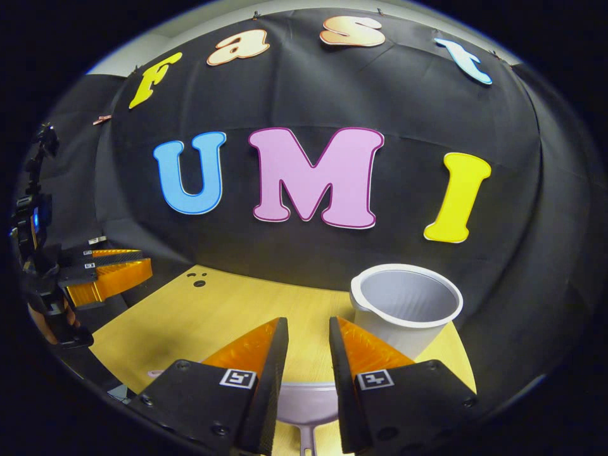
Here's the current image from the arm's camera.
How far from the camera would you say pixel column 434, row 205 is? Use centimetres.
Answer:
approx. 45.6 cm
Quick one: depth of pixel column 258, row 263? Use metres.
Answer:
approx. 0.671 m
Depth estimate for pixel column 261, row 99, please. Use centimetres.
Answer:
approx. 40.9 cm
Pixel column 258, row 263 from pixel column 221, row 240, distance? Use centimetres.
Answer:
approx. 15.9 cm
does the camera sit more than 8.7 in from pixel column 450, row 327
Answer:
yes
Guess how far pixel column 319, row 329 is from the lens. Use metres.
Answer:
approx. 0.495 m
